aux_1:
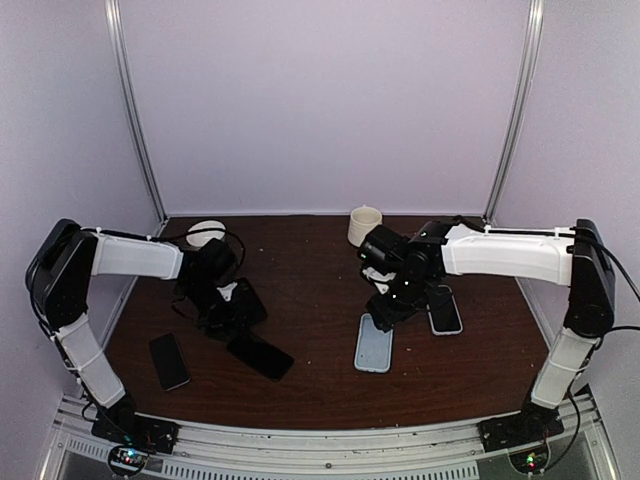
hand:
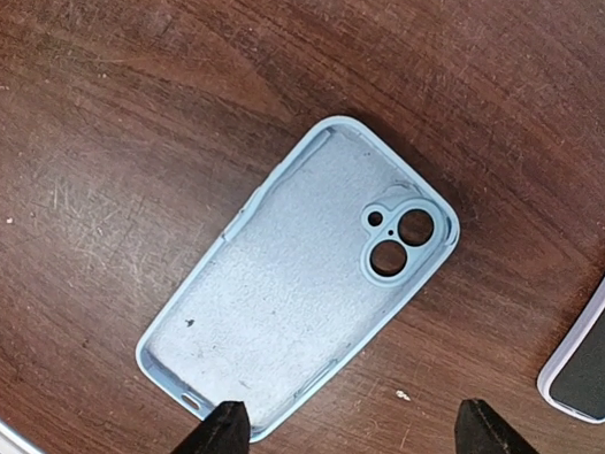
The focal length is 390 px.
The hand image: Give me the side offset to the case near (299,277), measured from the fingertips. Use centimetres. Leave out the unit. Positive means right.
-2.1

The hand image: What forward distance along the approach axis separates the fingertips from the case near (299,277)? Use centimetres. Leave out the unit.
7.7

